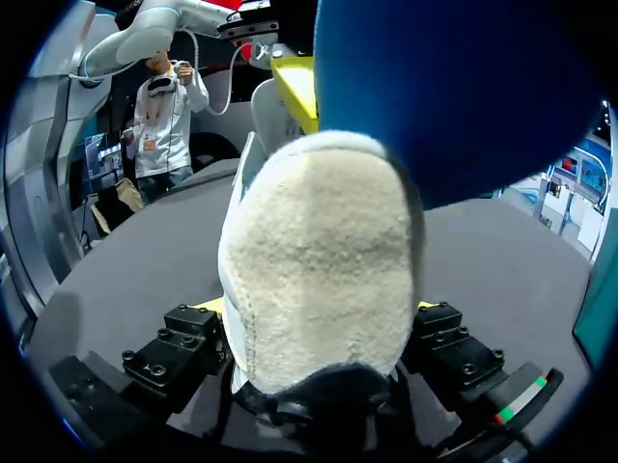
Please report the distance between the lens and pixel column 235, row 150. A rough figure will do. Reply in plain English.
The depth of pixel column 235, row 150 is 2.3 m.
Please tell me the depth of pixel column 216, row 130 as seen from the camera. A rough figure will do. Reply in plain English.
The range from the camera to pixel column 216, row 130 is 2.2 m.
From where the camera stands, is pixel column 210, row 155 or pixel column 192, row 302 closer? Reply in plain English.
Between pixel column 210, row 155 and pixel column 192, row 302, the one that comes first in depth is pixel column 192, row 302.
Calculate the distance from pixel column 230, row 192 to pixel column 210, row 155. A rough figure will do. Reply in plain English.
distance from pixel column 230, row 192 to pixel column 210, row 155 is roughly 2.3 m
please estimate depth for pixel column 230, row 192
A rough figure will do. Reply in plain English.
Pixel column 230, row 192 sits 0.4 m from the camera.
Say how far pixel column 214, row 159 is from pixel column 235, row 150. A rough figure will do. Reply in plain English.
The distance separating pixel column 214, row 159 and pixel column 235, row 150 is roughly 0.3 m.
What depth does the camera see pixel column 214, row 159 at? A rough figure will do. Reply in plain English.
From the lens, pixel column 214, row 159 is about 2.3 m away.
